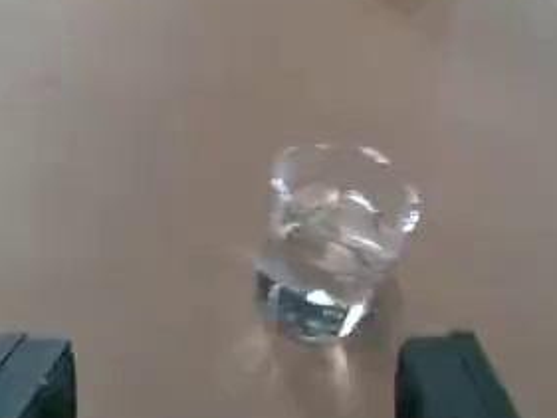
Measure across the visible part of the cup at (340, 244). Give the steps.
Real size ≈ 4.7 cm
Opposite edges: (269, 232), (400, 255)
Size in pixels = √((400 - 269)² + (255 - 232)²) = 133 px
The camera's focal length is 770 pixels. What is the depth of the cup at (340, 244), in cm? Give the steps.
Distance from the camera = focal length × real size / size in pixels = 770 × 4.7 / 133 = 27.2 cm
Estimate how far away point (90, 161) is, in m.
0.328
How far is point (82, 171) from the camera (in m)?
0.322
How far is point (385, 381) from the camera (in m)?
0.273
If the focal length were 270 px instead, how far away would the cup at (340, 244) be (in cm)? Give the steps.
Distance from the camera = focal length × real size / size in pixels = 270 × 4.7 / 133 = 9.5 cm
